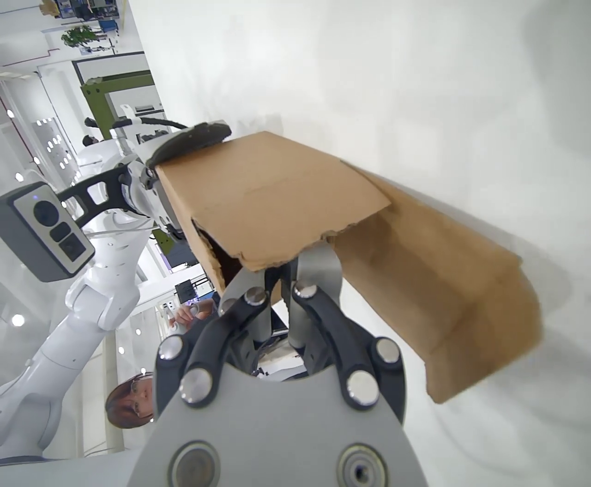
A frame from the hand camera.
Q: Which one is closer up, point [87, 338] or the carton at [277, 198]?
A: The carton at [277, 198] is the nearer one.
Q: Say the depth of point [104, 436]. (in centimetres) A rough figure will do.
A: Point [104, 436] sits about 330 cm away.
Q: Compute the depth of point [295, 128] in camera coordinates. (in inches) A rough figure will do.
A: Roughly 5 in from the viewpoint.
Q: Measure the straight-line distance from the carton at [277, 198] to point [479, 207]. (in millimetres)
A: The distance is about 76 mm.
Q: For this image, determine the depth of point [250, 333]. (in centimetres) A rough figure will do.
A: Depth: 8 cm.
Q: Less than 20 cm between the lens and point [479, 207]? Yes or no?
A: Yes
